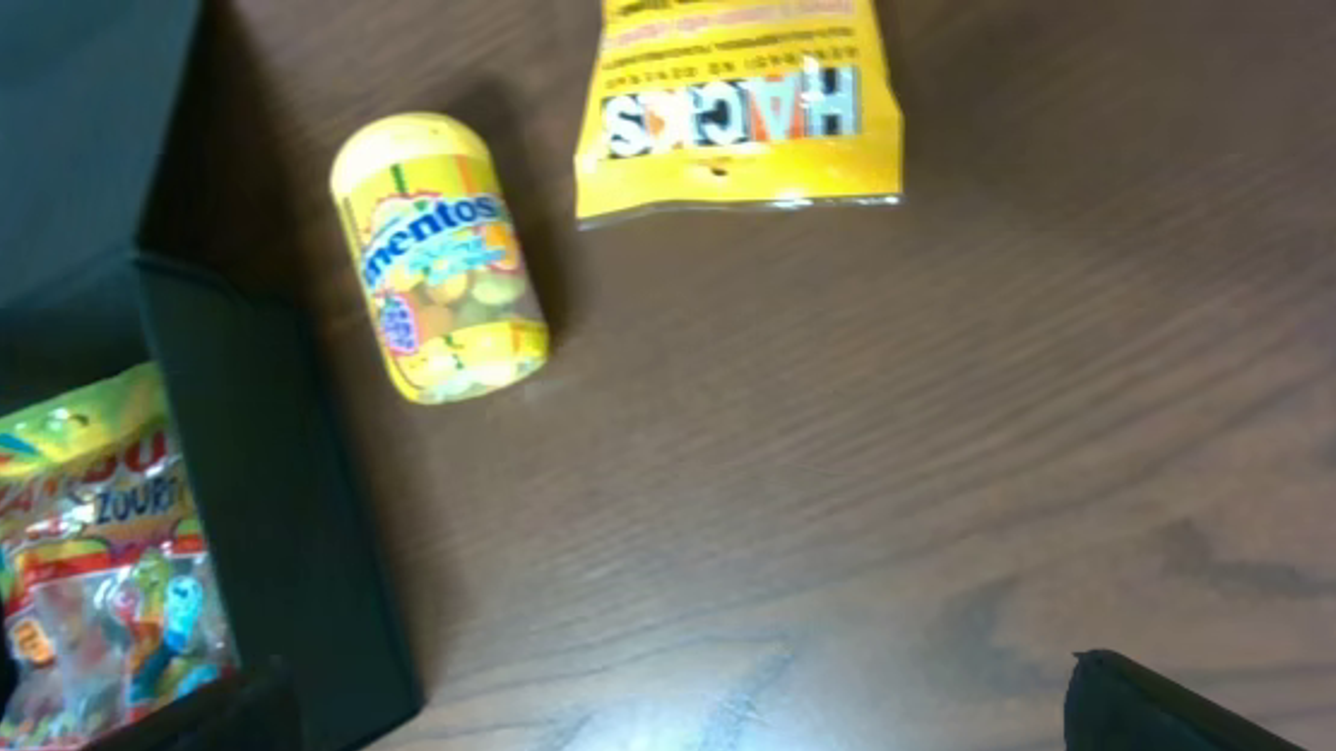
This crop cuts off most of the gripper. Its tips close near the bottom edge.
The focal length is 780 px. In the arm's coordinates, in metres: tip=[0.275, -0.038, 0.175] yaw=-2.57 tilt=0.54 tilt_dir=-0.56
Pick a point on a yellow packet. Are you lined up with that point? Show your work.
Yellow packet: at (740, 116)
Going straight down, the gripper lands at: (805, 560)
Gap right in the picture ≈ -0.019 m
Gap up in the picture ≈ 0.151 m
Picture right, in the arm's axes = (cos(yaw), sin(yaw)) = (cos(-2.57), sin(-2.57)) = (-0.841, -0.541)
Picture up, in the arm's axes = (-sin(yaw), cos(yaw)) = (0.541, -0.841)
Move = gap right × picture right + gap up × picture up = -0.019 × (-0.841, -0.541) + 0.151 × (0.541, -0.841) = (0.098, -0.117) m
New position = tip + move = (0.275, -0.038) + (0.098, -0.117) = (0.373, -0.155) m
Distance to move = √(0.098² + (-0.117)²) = 0.153 m
Lined up (within 0.02 m)? 0.153 ≥ 0.02, so no
